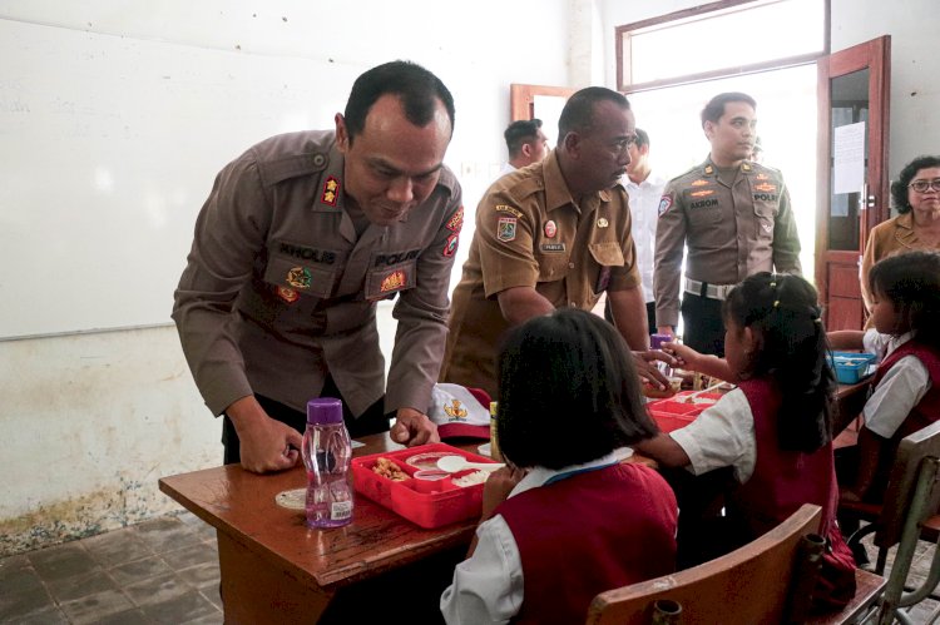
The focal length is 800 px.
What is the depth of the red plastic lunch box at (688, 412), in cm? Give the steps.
Edge pixels: (650, 413), (723, 393)
Actual size ≈ 18.1 cm
Apparent size = √((723 − 650)² + (413 − 393)²) = 76 px
Depth = focal length × actual size ÷ apparent size = 800 × 18.1 ÷ 76 = 190.5 cm
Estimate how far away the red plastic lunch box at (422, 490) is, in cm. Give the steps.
Edge pixels: (352, 460), (481, 508)
Actual size ≈ 23.2 cm
Apparent size = √((481 − 352)² + (508 − 460)²) = 138 px
Depth = focal length × actual size ÷ apparent size = 800 × 23.2 ÷ 138 = 134.5 cm
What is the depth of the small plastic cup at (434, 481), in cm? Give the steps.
Edge pixels: (414, 482), (449, 481)
Actual size ≈ 6.2 cm
Apparent size = √((449 − 414)² + (482 − 481)²) = 35 px
Depth = focal length × actual size ÷ apparent size = 800 × 6.2 ÷ 35 = 141.7 cm
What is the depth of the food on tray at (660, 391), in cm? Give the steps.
Edge pixels: (643, 387), (677, 389)
Actual size ≈ 9.4 cm
Apparent size = √((677 − 643)² + (389 − 387)²) = 34 px
Depth = focal length × actual size ÷ apparent size = 800 × 9.4 ÷ 34 = 221.2 cm
